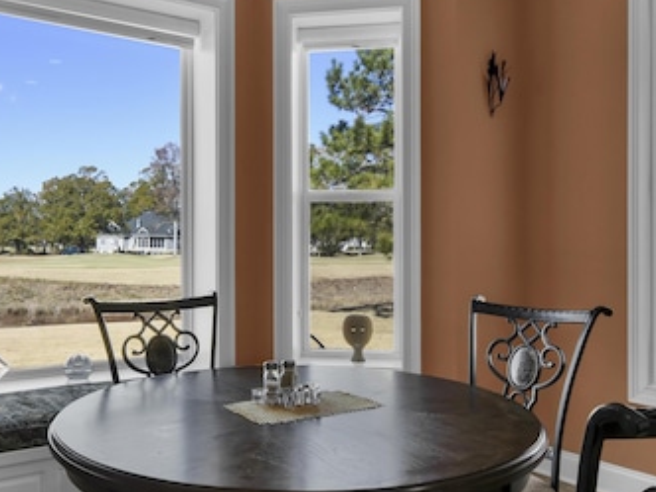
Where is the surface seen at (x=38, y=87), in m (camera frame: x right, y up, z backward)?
(-1.33, 0.73, -3.07)

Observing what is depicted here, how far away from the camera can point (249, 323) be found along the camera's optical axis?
3.42 m

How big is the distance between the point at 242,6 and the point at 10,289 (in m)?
1.74

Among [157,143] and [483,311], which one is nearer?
[483,311]

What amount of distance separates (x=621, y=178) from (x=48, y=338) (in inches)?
109

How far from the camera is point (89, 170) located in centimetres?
322

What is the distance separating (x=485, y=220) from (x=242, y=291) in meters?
1.28

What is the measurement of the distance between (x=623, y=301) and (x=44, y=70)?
9.51ft

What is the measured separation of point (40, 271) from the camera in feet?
10.1

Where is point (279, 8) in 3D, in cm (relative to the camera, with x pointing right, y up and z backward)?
(-25, 118, -340)

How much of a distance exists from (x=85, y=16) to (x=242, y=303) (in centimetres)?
154

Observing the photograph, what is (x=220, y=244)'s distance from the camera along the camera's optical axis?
330 cm

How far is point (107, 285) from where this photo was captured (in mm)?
3270

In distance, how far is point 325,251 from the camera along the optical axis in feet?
11.7

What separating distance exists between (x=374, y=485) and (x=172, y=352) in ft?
4.54

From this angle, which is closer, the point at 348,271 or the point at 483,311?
the point at 483,311

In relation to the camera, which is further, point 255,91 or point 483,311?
point 255,91

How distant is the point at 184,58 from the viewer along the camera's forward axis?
347 cm

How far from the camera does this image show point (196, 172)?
3467mm

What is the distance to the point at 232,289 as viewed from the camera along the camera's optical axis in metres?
3.34

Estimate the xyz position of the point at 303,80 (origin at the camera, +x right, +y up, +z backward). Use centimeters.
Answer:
(-13, 87, -357)
